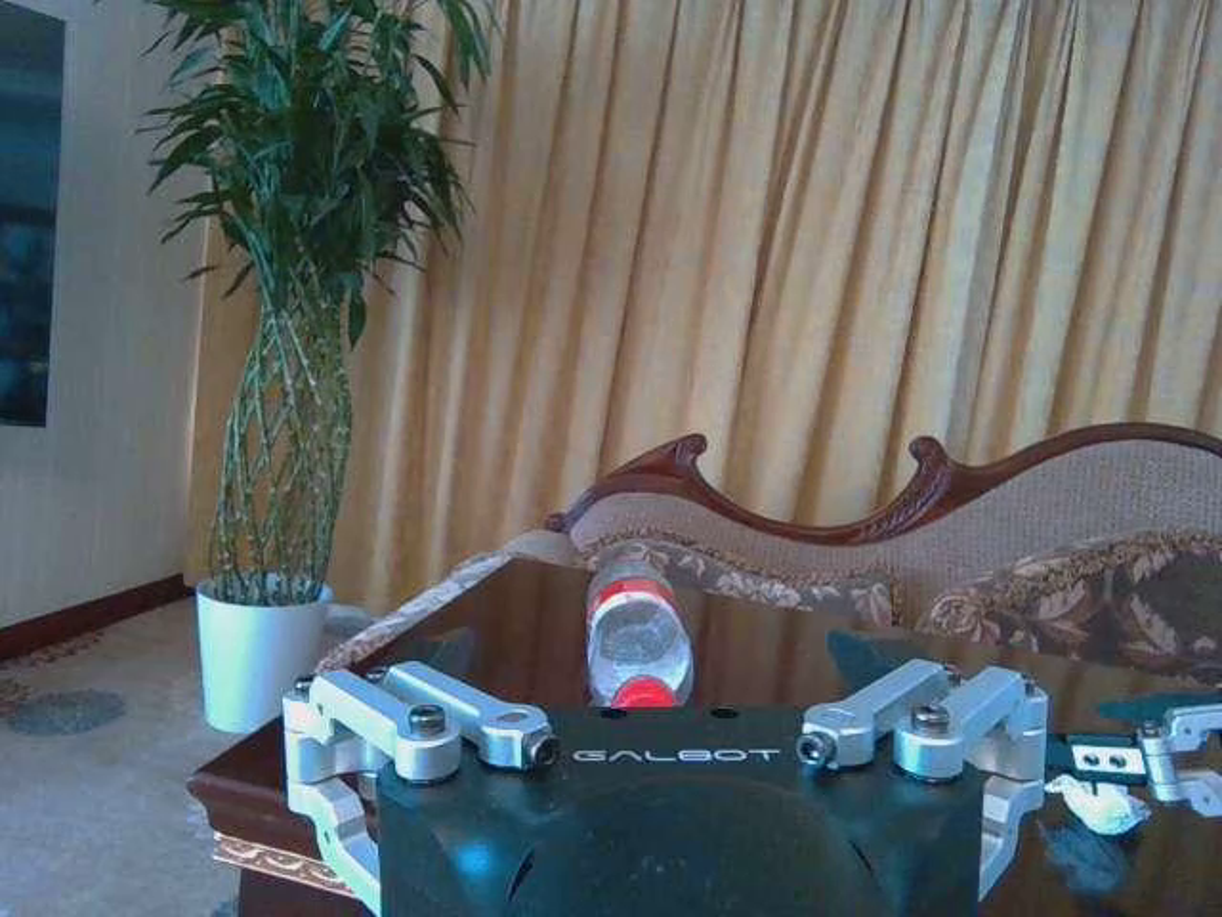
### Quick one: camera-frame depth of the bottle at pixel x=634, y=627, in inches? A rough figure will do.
About 18 inches

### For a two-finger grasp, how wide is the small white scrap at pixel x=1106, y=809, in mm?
About 23 millimetres

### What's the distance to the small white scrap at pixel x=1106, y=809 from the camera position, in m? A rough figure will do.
About 0.38 metres

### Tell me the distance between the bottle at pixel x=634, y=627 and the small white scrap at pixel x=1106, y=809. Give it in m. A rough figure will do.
About 0.26 metres

